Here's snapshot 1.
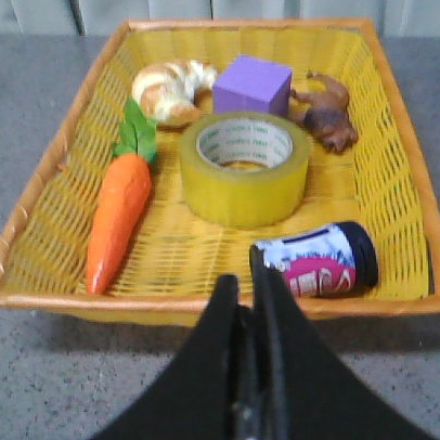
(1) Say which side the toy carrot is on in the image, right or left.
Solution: left
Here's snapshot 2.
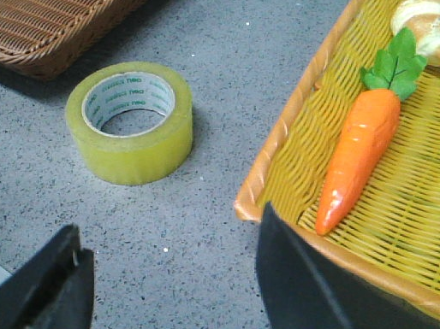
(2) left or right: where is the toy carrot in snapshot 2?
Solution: right
